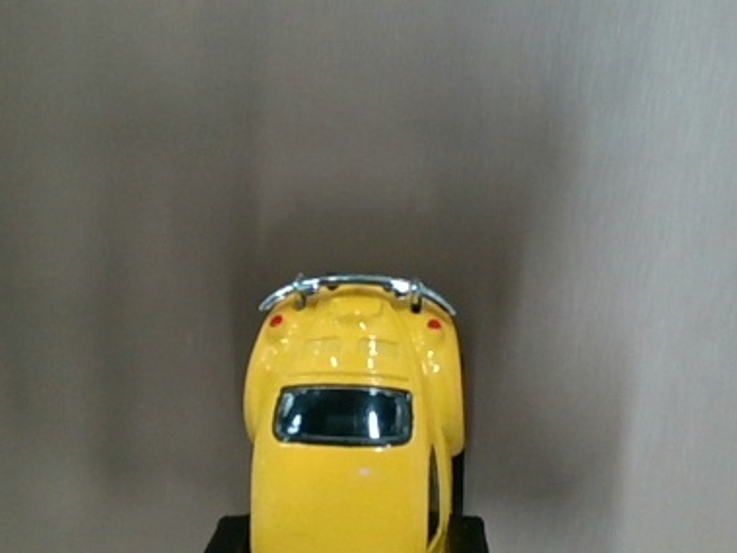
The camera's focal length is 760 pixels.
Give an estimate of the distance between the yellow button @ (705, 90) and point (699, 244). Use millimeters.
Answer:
I don't see a yellow button.
Compute the depth of the car @ (350, 460) in camera coordinates. Use millimeters.
Answer:
Its depth is about 139 millimetres.
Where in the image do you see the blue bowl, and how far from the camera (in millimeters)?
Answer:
This photo doesn't show any blue bowl.
